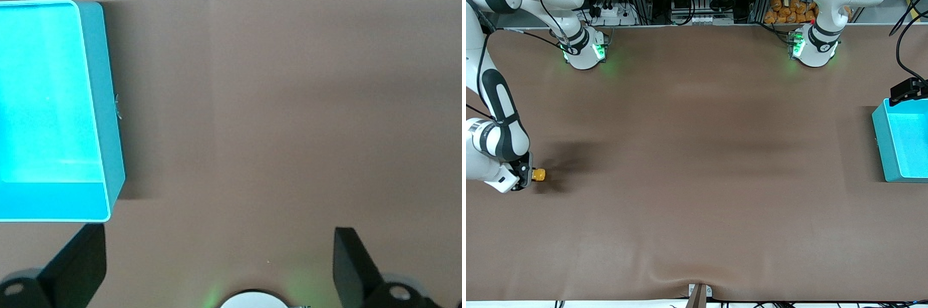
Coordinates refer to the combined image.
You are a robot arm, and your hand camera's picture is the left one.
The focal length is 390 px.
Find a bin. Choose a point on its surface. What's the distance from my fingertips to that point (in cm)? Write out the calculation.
Where the fingertips would meet: at (220, 248), depth ≈ 16.4 cm
Bin: at (108, 108), depth ≈ 59.8 cm
Ahead = object depth - fingertip depth = 59.8 - 16.4 = 43.4 cm
Right of the fingertips ≈ -19.9 cm
Down from the fingertips ≈ -5.1 cm
Straight-line distance = √(ahead² + right² + down²) = √(43.4² + (-19.9)² + (-5.1)²) = 48.0 cm
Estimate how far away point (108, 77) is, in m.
0.599
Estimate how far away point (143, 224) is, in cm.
69.2
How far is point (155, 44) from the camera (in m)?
0.594
